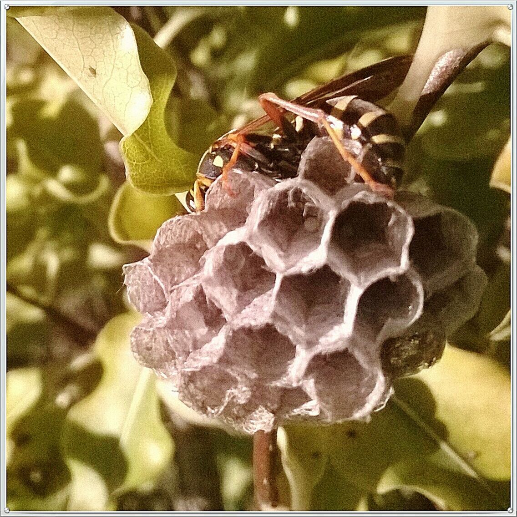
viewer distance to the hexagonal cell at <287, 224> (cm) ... 4.9
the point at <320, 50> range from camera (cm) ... 6.1
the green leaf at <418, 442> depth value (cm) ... 6.3
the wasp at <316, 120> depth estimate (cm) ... 5.1
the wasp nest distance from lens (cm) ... 5.0
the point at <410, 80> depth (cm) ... 5.6
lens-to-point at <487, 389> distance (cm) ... 6.2
